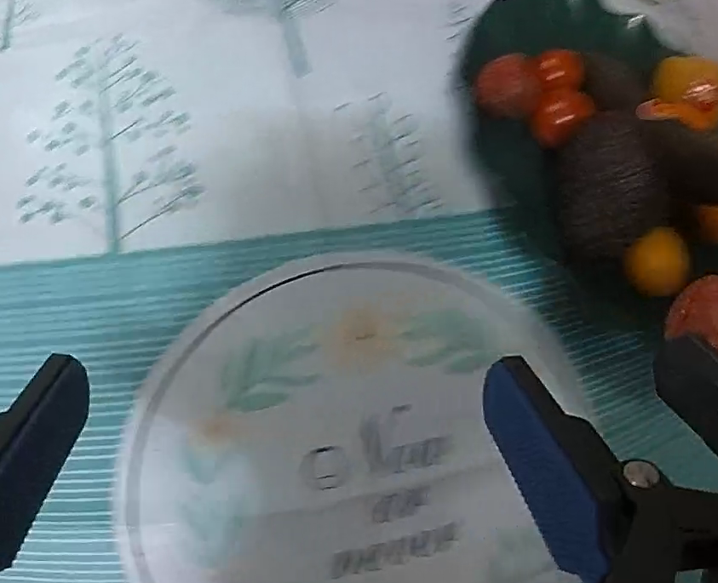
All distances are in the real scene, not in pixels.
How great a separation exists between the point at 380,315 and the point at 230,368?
0.06 meters

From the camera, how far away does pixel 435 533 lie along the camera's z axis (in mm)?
190

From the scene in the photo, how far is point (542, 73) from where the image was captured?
0.26 metres

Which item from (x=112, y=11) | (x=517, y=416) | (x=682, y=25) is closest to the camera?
(x=517, y=416)

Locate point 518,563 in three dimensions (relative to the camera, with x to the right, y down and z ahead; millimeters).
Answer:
(70, 115, 192)

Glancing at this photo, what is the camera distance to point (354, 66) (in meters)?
0.25

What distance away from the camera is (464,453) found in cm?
20.2

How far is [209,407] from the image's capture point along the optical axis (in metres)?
0.19

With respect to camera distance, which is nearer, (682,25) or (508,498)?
(508,498)

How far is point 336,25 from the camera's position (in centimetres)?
26.0

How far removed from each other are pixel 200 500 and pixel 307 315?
0.08 meters

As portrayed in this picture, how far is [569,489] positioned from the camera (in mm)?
83

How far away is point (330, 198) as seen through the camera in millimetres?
225

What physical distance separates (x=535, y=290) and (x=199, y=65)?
0.20 m

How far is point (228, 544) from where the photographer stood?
0.17 meters

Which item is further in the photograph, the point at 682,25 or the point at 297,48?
the point at 682,25

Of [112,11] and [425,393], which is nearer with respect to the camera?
[425,393]

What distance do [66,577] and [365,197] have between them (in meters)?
0.20

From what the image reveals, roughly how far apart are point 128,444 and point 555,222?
0.653 feet

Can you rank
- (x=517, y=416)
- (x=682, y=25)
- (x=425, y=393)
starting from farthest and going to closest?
1. (x=682, y=25)
2. (x=425, y=393)
3. (x=517, y=416)

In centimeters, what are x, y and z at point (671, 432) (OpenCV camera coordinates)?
(16.0, 7.6, 22.6)

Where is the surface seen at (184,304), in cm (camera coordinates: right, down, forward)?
(-6.8, 0.6, 19.6)

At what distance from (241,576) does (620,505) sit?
5.67 inches
